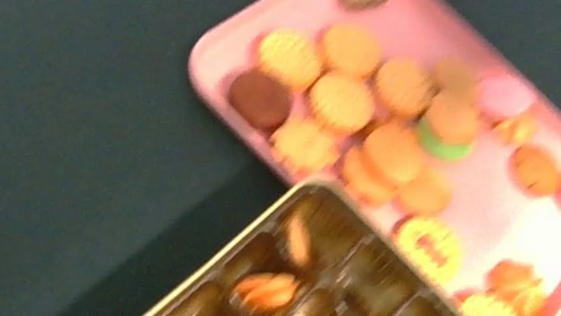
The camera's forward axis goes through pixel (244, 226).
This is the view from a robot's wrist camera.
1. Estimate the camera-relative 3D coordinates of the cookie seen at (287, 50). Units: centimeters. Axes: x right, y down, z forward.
3.1, -12.5, 40.9
